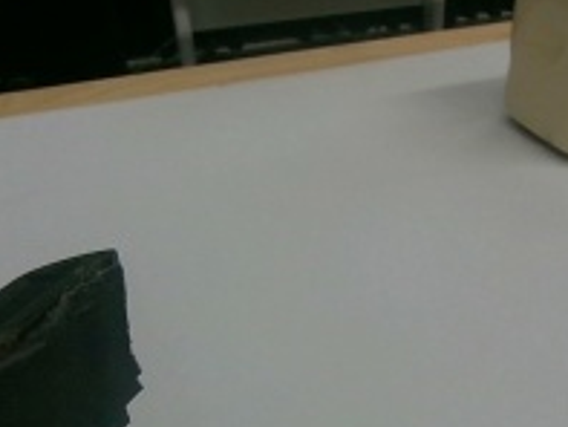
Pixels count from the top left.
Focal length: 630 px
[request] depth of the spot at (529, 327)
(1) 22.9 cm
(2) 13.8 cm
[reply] 1
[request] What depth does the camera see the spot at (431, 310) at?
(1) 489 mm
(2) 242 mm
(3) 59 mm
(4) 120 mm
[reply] 2
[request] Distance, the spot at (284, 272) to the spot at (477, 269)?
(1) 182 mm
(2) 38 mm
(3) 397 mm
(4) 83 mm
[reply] 4
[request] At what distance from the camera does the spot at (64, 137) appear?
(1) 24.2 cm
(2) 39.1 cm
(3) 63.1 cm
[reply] 2
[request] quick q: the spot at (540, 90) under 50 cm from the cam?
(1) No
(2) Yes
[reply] 2
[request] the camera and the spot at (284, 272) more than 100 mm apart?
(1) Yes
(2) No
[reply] 1
